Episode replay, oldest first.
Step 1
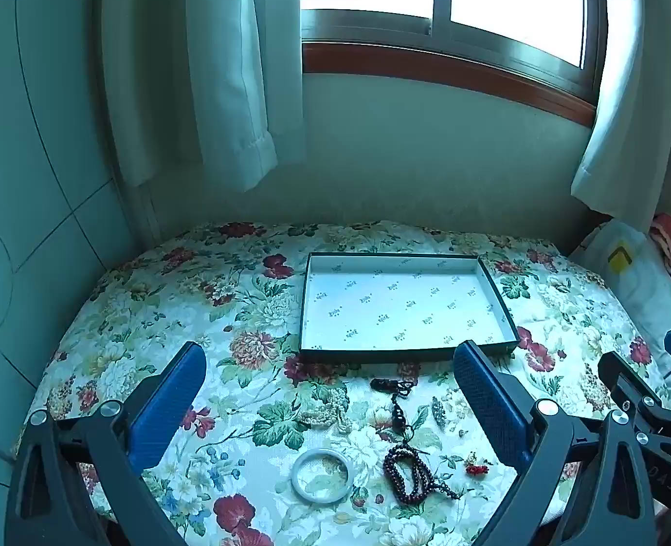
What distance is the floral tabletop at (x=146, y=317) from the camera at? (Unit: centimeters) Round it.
about 44 centimeters

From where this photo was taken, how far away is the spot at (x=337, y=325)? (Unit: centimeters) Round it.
about 46 centimeters

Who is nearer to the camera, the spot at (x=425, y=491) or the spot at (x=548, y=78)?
the spot at (x=425, y=491)

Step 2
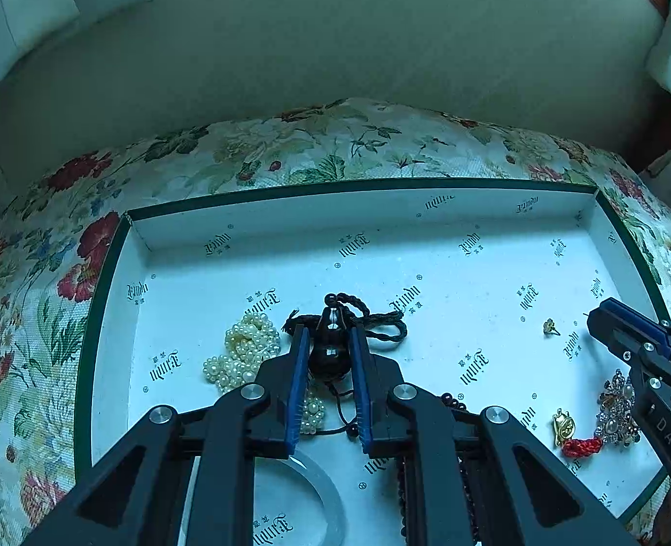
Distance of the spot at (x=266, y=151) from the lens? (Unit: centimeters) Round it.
about 23 centimeters

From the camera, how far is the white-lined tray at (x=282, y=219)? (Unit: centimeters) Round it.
about 15 centimeters

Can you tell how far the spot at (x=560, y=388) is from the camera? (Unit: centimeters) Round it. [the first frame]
about 35 centimeters

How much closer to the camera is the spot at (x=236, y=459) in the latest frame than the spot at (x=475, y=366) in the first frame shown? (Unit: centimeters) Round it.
4 centimeters

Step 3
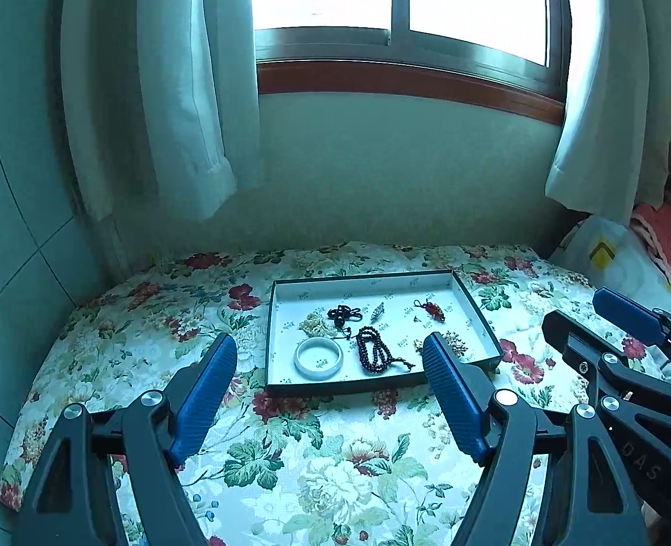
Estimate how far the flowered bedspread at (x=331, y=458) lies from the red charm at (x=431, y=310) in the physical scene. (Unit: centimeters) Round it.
about 30 centimeters

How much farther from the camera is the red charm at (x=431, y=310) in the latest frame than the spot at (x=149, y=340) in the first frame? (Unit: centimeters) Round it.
9 centimeters

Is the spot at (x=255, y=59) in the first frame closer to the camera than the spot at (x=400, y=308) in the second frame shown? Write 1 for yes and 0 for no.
0

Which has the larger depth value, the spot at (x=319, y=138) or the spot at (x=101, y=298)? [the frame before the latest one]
the spot at (x=319, y=138)

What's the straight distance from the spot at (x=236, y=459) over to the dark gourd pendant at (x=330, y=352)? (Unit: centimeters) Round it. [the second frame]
about 7 centimeters

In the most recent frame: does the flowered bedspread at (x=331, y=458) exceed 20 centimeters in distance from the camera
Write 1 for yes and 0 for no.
1

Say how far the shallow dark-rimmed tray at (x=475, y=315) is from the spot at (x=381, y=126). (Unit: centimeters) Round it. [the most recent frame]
about 44 centimeters

